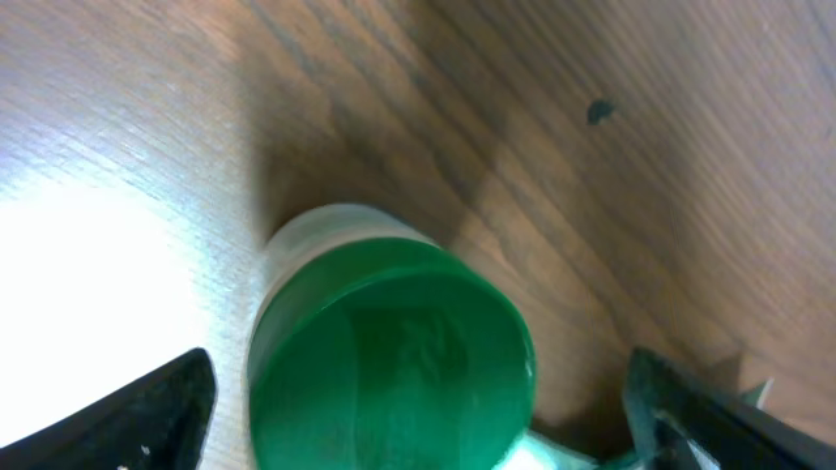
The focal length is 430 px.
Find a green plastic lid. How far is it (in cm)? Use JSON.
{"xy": [389, 366], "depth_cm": 9.0}
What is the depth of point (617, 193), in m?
0.208
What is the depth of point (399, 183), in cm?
17.0
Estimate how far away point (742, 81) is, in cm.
22.1
